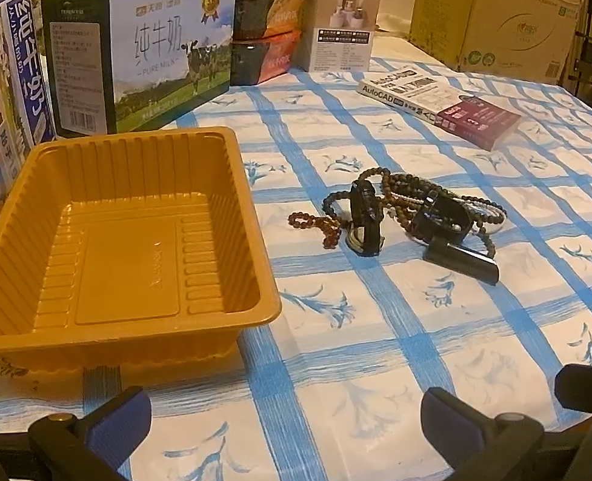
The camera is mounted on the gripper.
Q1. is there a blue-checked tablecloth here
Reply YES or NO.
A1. YES

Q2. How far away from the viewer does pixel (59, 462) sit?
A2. about 6.8 cm

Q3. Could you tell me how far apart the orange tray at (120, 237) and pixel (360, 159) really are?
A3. about 31.1 cm

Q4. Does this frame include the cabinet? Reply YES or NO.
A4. NO

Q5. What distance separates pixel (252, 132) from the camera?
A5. about 59.2 cm

